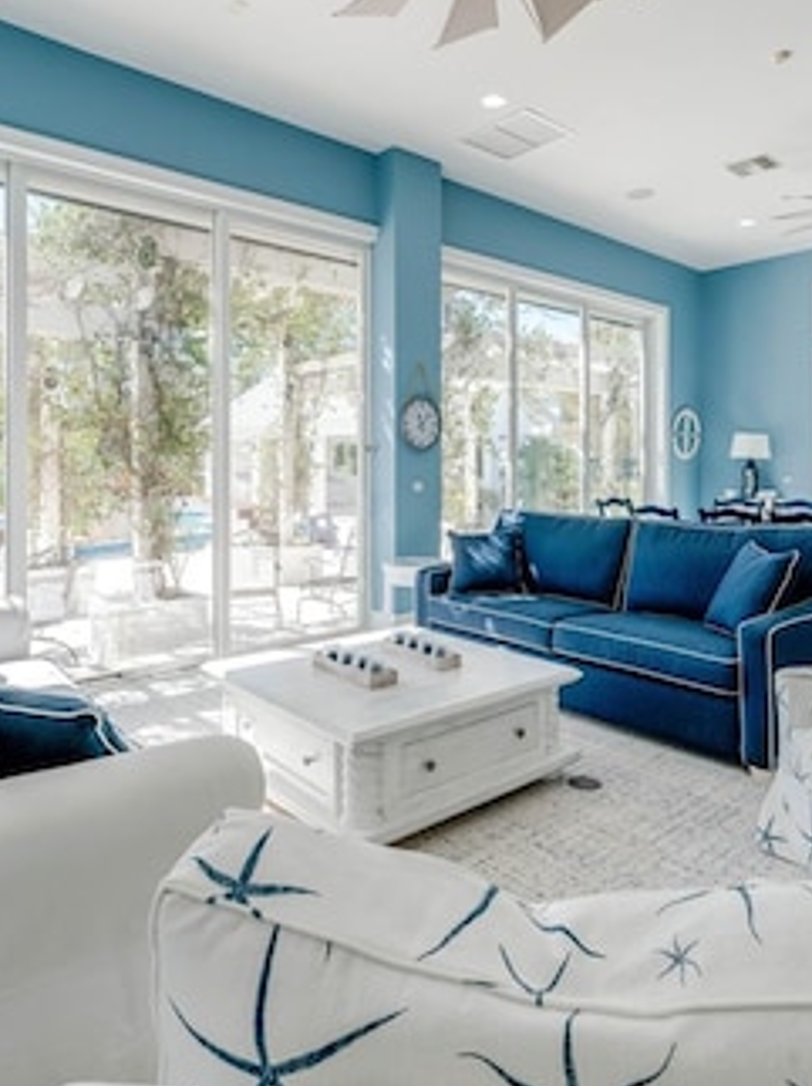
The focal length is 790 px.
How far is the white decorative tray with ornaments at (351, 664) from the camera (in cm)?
281.4
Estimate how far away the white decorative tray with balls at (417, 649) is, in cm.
301.0
